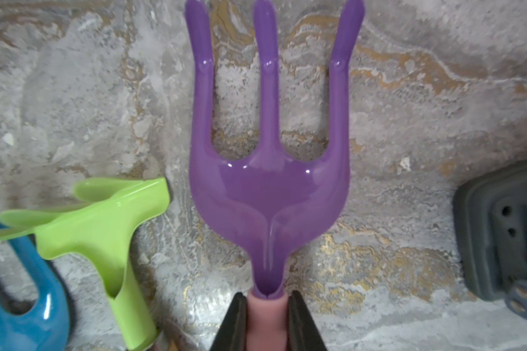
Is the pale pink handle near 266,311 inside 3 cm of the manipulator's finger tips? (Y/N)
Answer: Y
